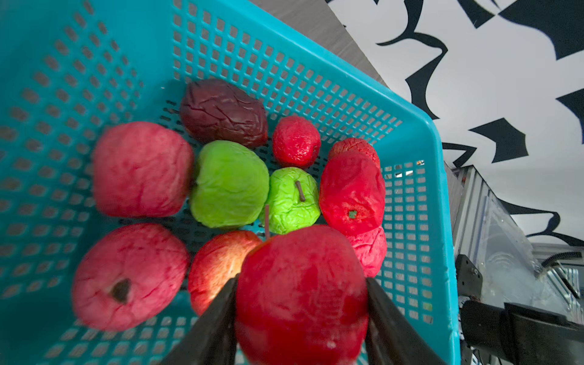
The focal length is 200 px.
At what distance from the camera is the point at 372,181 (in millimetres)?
181

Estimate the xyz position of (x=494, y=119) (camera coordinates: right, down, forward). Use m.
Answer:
(0.394, -0.106, 0.404)

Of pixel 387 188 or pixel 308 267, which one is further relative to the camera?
pixel 387 188

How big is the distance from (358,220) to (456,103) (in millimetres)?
403

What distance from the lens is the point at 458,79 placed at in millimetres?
393

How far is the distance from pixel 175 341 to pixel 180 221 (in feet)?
0.28

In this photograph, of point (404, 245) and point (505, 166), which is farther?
point (505, 166)

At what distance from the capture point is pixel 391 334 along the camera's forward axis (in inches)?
2.54

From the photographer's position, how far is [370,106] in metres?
0.21

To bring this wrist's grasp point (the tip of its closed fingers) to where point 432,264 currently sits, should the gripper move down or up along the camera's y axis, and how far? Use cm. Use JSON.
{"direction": "down", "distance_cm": 3.5}

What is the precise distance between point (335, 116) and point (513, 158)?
1.527 feet

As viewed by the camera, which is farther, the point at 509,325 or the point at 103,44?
the point at 509,325

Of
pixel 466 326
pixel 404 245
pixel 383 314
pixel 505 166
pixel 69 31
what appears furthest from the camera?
pixel 505 166

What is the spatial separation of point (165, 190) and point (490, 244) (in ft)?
2.00

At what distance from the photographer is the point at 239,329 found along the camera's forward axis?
74mm

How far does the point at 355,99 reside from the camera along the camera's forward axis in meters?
0.21

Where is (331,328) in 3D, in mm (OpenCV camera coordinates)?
(12, 46, 66)

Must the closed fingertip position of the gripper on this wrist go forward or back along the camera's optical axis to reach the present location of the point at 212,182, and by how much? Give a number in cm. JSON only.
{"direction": "forward", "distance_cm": 5.5}

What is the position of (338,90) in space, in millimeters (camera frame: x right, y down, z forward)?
(42, -78, 197)

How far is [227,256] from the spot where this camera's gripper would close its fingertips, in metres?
0.07

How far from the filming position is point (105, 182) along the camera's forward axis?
131 millimetres

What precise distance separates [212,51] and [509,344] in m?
0.47

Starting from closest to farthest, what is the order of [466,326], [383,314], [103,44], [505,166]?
[383,314] < [103,44] < [466,326] < [505,166]

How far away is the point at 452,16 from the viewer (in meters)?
0.34

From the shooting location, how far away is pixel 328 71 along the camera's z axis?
18.2cm

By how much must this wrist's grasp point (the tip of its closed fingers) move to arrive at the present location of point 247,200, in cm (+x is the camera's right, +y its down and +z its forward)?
(-3.8, -3.3, 6.6)

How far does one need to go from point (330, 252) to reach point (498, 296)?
1.798 feet
